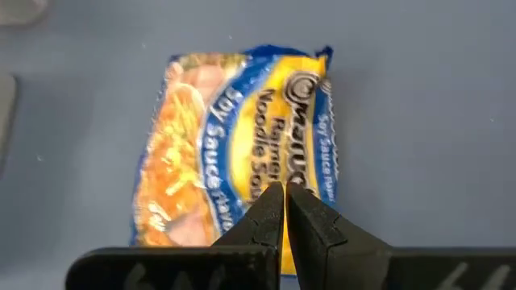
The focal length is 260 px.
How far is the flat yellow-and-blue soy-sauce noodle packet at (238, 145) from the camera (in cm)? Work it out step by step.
Physical size ≈ 10.6 cm
Edge pixels: (147, 145), (335, 145)
Apparent size = 335 - 147 = 188 px
Depth = focal length × physical size / apparent size = 260 × 10.6 / 188 = 14.7 cm
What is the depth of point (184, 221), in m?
0.134
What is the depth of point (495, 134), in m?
0.140
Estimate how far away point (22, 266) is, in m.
0.186
